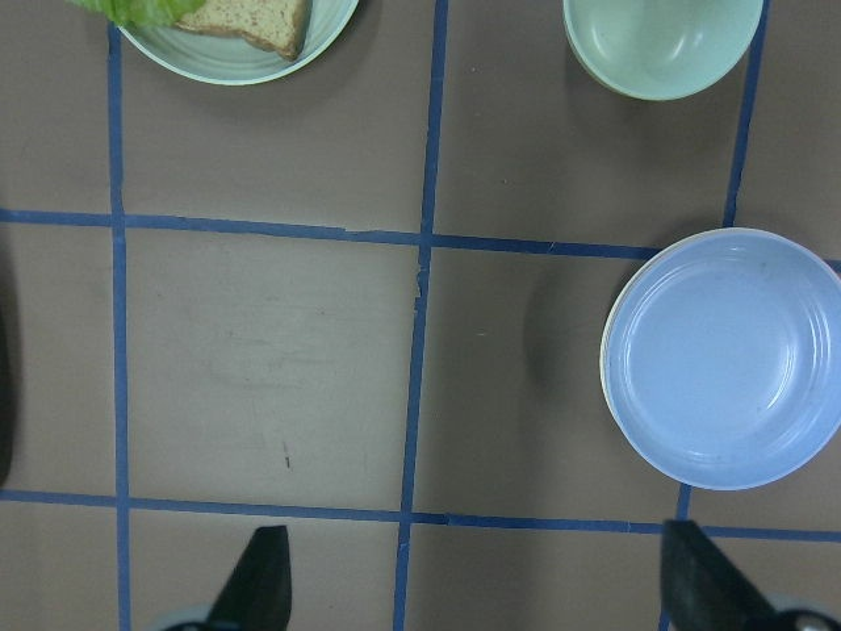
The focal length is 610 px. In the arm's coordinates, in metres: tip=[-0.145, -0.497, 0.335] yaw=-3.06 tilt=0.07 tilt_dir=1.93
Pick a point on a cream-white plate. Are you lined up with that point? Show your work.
Cream-white plate: pixel (203, 58)
Spot straight below the gripper: (431, 314)
Offset right in the picture: about -0.169 m
Offset up in the picture: about 0.197 m
Picture right, in the arm's axes = (cos(yaw), sin(yaw)) = (cos(-3.06), sin(-3.06)) = (-0.997, -0.082)
Picture up, in the arm's axes = (-sin(yaw), cos(yaw)) = (0.082, -0.997)
Move = offset right * picture right + offset up * picture up = -0.169 * (-0.997, -0.082) + 0.197 * (0.082, -0.997) = (0.185, -0.183) m
Target = tip + move = (-0.145, -0.497) + (0.185, -0.183) = (0.040, -0.680) m
Length of the move = sqrt(0.185^2 + (-0.183)^2) = 0.260 m
Lined up (within 0.02 m)? 0.260 >= 0.02, so no
